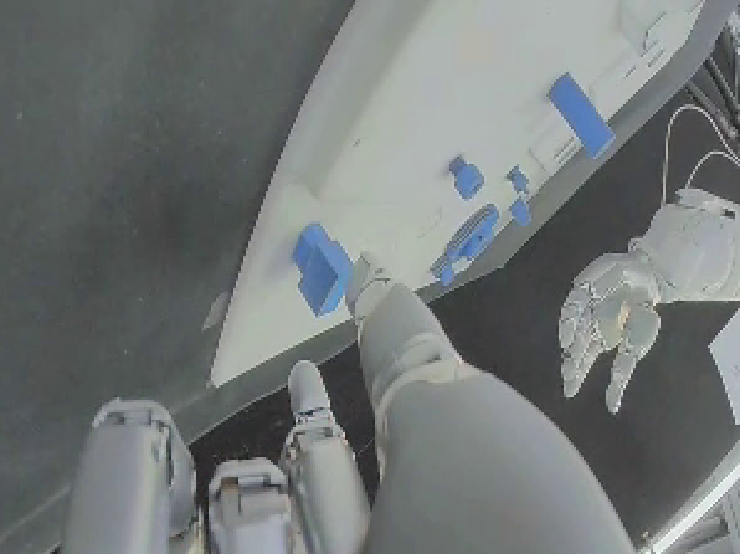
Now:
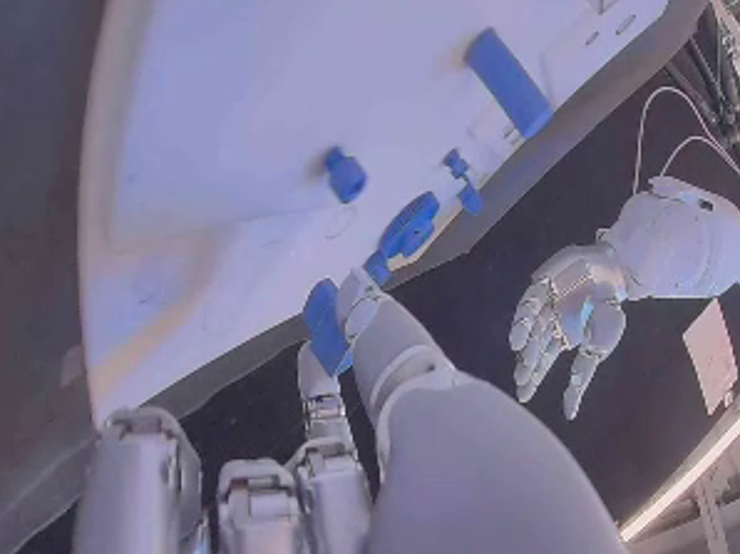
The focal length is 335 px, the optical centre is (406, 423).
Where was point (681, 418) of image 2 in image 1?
[709, 430]
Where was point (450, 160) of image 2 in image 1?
[513, 175]
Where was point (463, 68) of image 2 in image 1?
[546, 102]
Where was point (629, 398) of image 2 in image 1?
[659, 409]
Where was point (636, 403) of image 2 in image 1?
[666, 414]
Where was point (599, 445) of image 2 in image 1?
[630, 456]
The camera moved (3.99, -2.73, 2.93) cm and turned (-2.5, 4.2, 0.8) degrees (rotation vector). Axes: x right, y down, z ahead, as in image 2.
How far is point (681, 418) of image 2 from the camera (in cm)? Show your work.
Match in image 1: (709, 430)
Lens distortion: too large to triangulate
Depth by eye ~ 102.1 cm
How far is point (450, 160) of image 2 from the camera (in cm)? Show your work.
Match in image 1: (513, 175)
Lens distortion: too large to triangulate
Depth by eye ~ 20.7 cm
